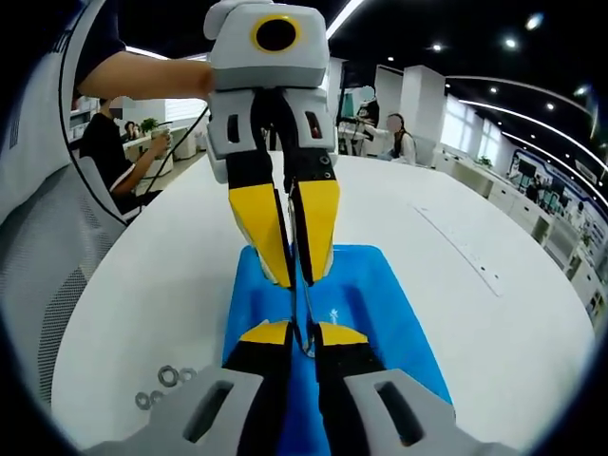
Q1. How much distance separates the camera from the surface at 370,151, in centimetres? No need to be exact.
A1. 215 centimetres

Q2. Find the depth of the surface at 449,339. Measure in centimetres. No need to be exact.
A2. 14 centimetres

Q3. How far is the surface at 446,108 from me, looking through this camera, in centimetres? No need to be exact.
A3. 331 centimetres

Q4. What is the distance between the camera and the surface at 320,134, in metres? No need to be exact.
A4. 0.11 metres

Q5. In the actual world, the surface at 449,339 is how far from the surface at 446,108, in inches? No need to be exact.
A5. 218 inches

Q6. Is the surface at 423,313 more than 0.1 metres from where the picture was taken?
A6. yes

